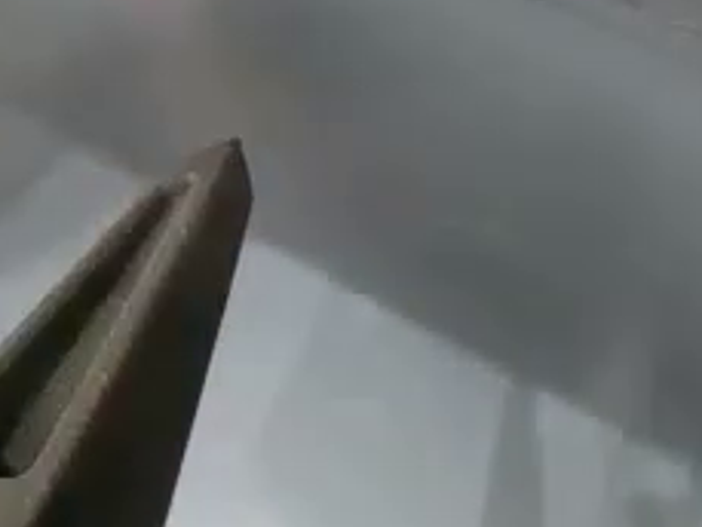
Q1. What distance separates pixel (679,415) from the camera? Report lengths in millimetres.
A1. about 312 millimetres

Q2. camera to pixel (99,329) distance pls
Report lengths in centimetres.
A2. about 9.9 centimetres

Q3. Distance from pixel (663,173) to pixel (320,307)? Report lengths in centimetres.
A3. about 13.6 centimetres

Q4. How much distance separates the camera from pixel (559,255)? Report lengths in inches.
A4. about 13.7 inches

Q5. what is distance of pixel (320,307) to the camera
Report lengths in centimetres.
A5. about 34.6 centimetres

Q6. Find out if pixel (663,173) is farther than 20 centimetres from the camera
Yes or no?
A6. yes

